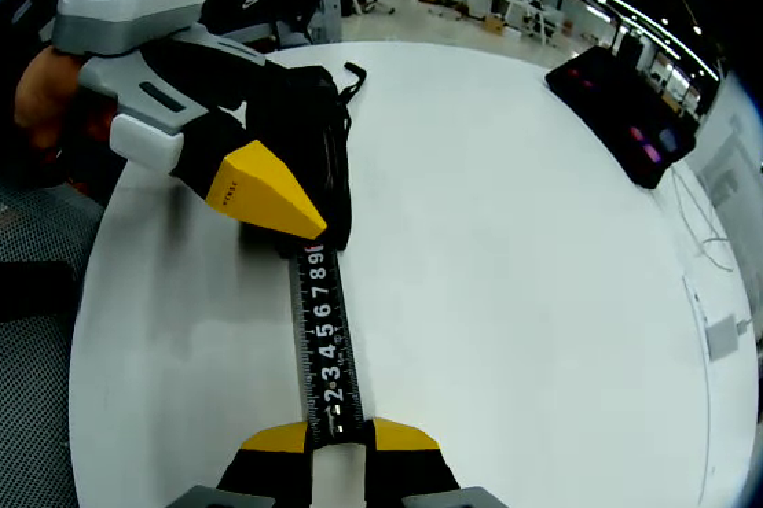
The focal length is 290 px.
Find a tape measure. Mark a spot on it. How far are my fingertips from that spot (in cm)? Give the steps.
Where the fingertips would meet: pixel (348, 410), depth ≈ 12.5 cm
Tape measure: pixel (329, 381), depth ≈ 11.3 cm
Ahead = object depth - fingertip depth = 11.3 - 12.5 = -1.2 cm
Right of the fingertips ≈ -0.8 cm
Down from the fingertips ≈ -2.0 cm
Total distance = sqrt(ahead^2 + right^2 + down^2) = sqrt((-1.2)^2 + (-0.8)^2 + (-2.0)^2) = 2.5 cm
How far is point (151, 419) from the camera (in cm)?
12.7
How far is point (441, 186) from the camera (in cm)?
18.1
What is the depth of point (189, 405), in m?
0.131
